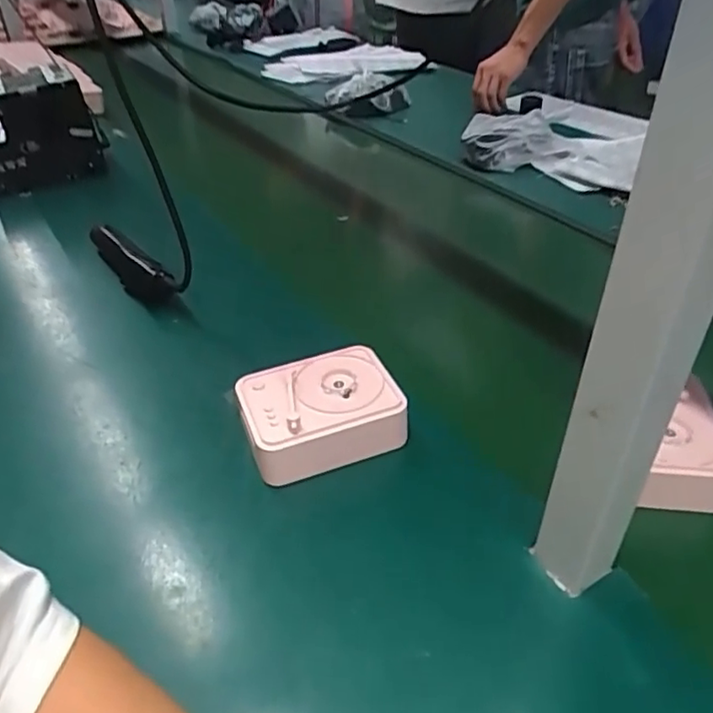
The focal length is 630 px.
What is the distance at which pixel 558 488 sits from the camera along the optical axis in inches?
15.47

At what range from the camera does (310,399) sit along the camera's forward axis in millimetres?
513

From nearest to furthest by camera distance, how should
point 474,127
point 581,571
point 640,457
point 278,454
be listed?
point 640,457
point 581,571
point 278,454
point 474,127

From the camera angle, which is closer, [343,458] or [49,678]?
[49,678]

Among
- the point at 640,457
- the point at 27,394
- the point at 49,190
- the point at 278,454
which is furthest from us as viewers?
the point at 27,394

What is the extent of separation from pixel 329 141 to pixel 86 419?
72.4cm

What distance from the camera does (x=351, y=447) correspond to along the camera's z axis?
0.488 m

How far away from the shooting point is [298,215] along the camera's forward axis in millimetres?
1039

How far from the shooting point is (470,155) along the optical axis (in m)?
1.000

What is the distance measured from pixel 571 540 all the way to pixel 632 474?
6.6 cm

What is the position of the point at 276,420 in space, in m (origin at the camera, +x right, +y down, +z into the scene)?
(-0.062, 0.050, 0.483)

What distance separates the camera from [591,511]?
383 millimetres

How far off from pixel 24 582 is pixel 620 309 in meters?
0.335

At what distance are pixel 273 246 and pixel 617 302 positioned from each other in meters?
0.912

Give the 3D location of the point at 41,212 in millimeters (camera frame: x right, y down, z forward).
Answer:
(-432, -197, 860)

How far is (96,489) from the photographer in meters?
1.250

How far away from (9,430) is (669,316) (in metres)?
1.289

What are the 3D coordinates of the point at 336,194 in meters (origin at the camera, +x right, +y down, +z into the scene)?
(-0.030, -0.248, 0.958)

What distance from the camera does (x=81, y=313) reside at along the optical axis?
95.1 centimetres

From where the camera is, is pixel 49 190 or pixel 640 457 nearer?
pixel 640 457

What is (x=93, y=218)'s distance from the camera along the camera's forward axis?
0.931 m

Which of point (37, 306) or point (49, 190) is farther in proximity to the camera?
point (37, 306)

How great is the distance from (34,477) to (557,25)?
138.2 centimetres
